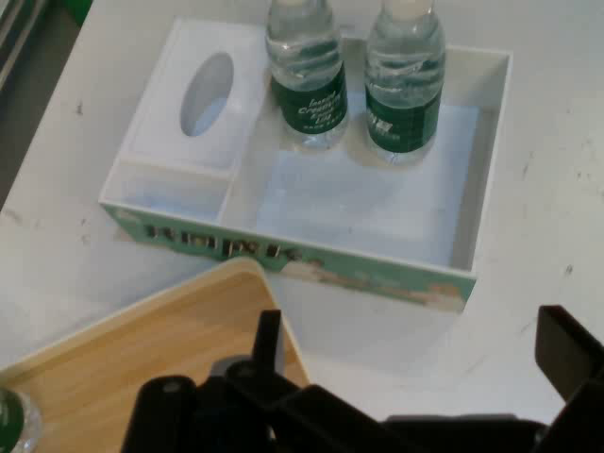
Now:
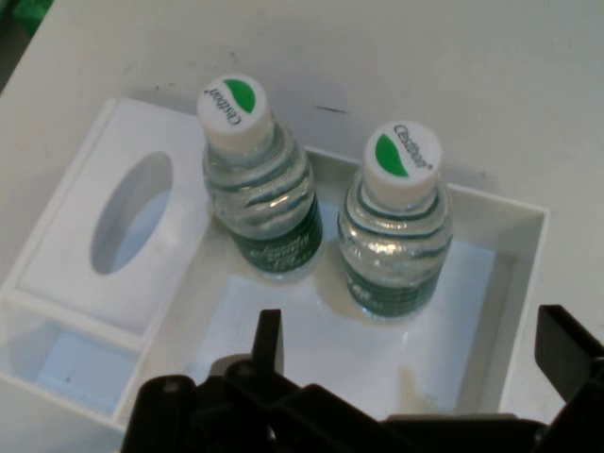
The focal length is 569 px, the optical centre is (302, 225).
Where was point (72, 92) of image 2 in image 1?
[133, 37]
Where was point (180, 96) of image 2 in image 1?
hidden
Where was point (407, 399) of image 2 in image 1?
[421, 216]
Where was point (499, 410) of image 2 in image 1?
[487, 182]
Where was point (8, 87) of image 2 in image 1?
[80, 38]
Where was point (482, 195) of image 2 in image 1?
[464, 51]
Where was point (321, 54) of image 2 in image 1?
out of view
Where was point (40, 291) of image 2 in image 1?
[147, 151]
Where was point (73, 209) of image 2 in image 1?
[162, 97]
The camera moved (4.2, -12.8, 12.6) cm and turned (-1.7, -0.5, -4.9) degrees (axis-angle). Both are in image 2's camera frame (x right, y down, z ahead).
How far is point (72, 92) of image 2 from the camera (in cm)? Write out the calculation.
Match in image 1: (133, 37)
Lens distortion: small
With the camera's turn undone = (133, 37) rotated by (1.7, 0.5, 4.9) degrees = (154, 5)
Parallax in y = 5 - 92 = -87 px
Pixels from centre = 5 - 225 = -220 px
Depth = (focal length * move down - pixels from centre * move ahead) / parallax = (569 * (-12.8) - (-220) * 12.6) / (-87) = (-7283.2 - (-2772)) / (-87) = -4511.2 / (-87) = 51.9 cm
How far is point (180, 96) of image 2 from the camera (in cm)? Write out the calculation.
Match in image 1: hidden, so can't triangulate
Depth by eye ~ 50.1 cm
